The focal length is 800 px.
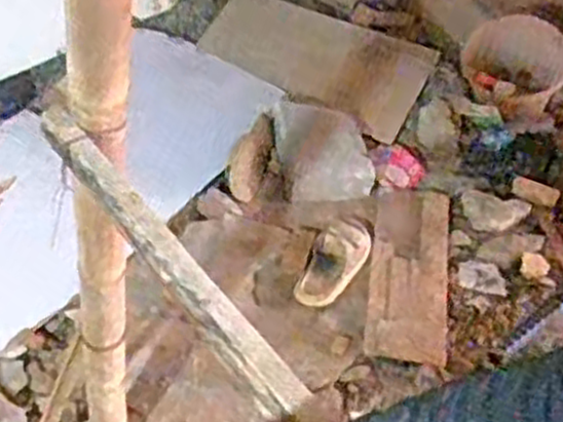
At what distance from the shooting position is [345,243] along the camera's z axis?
1744 millimetres

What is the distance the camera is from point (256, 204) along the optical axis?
1841 millimetres

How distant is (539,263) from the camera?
1748mm

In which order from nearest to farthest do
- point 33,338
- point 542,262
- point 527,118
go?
point 33,338 < point 542,262 < point 527,118

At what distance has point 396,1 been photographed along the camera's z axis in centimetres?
243.5

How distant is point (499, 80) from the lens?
202.3cm

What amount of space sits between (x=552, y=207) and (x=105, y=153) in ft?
4.347

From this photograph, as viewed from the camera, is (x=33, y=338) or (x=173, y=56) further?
(x=173, y=56)

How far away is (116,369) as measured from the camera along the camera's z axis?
1188mm

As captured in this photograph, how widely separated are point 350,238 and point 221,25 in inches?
34.23

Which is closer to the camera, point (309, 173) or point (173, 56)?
point (309, 173)

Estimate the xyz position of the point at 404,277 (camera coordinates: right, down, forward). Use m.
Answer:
(0.261, 0.143, 1.716)

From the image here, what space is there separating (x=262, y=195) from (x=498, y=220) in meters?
0.539

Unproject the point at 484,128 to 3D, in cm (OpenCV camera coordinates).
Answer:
(50.0, -20.3, 201.4)

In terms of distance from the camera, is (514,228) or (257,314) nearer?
(257,314)

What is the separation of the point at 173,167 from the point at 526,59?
1.011m

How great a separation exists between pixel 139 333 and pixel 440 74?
42.26 inches

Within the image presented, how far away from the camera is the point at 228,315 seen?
27.70 inches

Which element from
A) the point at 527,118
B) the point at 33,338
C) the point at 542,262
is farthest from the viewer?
the point at 527,118

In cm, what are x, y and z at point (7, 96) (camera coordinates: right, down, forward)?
(-70.3, -29.6, 201.6)

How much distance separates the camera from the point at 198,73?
7.018 feet

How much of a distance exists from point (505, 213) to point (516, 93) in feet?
1.028

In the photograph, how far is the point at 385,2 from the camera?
2.411 metres
